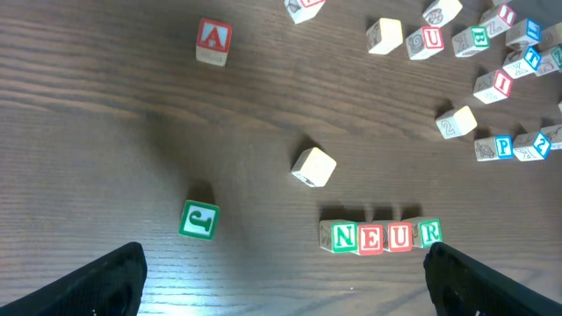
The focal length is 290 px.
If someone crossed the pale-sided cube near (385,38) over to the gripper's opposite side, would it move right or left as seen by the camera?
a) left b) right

a

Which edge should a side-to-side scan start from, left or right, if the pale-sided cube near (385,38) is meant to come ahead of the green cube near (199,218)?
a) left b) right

b

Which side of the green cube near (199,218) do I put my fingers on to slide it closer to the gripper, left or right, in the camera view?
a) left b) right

a

